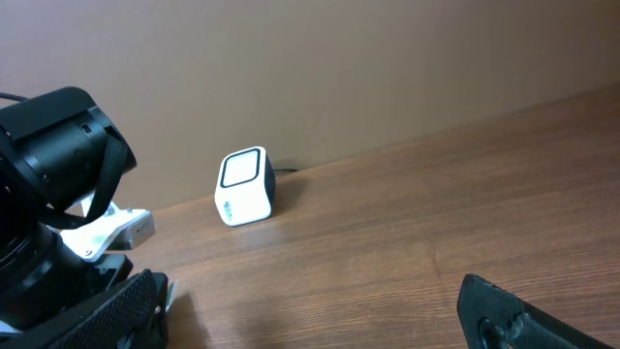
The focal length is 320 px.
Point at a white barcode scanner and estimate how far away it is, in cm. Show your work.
Pixel: (246, 179)
Edge pixels: (215, 194), (274, 179)
Size in the image = sqrt((274 - 215)^2 + (194 - 179)^2) = 61 px
True size ≈ 10.2 cm
Depth = focal length * true size / size in the image = 320 * 10.2 / 61 = 53.5 cm
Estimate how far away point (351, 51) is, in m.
0.541
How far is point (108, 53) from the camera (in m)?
0.562
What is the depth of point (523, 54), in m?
0.529
